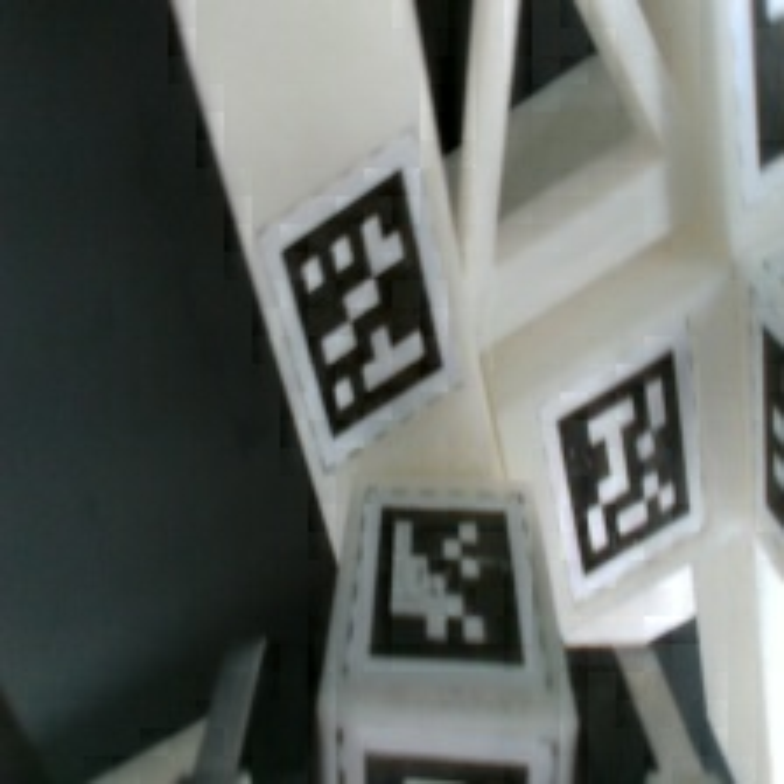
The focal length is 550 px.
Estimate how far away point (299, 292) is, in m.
0.084
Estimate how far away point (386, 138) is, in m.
0.080
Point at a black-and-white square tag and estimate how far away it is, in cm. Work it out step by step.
Location: (358, 274)
Endpoints: (283, 322), (444, 285)
Size in the image = √((444 - 283)² + (322 - 285)²) = 165 px
Physical size ≈ 2.5 cm
Distance from the camera = focal length · physical size / size in the image = 550 · 2.5 / 165 = 8.3 cm
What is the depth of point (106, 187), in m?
0.177
